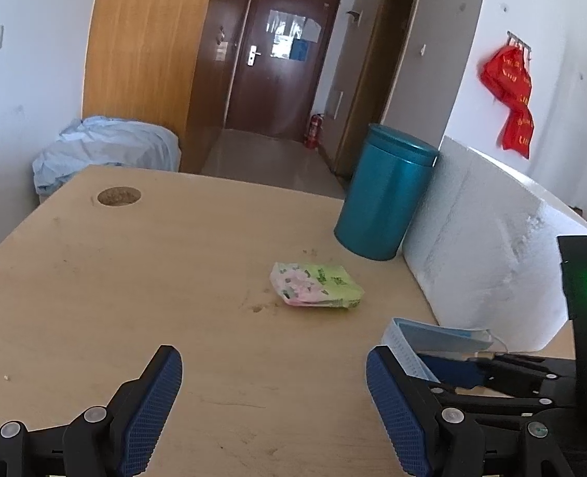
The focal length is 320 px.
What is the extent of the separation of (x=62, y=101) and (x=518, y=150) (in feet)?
7.56

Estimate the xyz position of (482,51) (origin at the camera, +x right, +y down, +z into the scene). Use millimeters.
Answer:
(972, -970, 1210)

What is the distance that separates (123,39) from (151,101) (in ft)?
1.21

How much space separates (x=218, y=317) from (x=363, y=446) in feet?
0.46

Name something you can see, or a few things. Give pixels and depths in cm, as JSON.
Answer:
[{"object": "mask", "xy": [437, 338], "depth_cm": 20.9}, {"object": "teal canister", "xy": [385, 195], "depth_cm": 33.4}, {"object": "foam box", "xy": [489, 258], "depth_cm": 23.4}, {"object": "flowered tissue pack", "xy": [315, 284], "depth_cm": 27.6}]

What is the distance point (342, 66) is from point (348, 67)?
27.3 centimetres

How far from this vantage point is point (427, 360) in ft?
0.63

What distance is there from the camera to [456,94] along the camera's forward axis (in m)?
1.35

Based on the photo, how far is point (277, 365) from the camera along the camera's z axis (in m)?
0.21

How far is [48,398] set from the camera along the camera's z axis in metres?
0.13

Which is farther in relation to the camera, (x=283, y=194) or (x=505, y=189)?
(x=283, y=194)

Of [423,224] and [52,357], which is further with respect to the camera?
[423,224]

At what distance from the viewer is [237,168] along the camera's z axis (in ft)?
8.66

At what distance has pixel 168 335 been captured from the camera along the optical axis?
8.05 inches

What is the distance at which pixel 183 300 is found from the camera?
237 mm

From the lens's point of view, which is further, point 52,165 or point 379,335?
point 52,165

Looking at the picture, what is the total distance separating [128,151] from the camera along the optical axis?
109.7 centimetres

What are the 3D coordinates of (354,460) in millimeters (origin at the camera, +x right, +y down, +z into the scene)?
(39, 131, 156)
